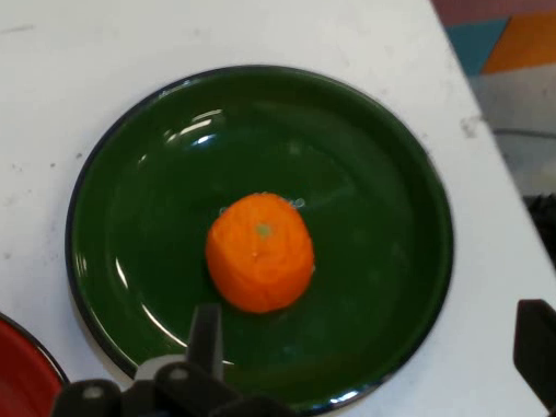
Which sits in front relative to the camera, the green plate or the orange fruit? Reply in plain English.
The orange fruit, I think.
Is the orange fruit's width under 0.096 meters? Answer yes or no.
Yes
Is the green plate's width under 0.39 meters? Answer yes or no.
Yes
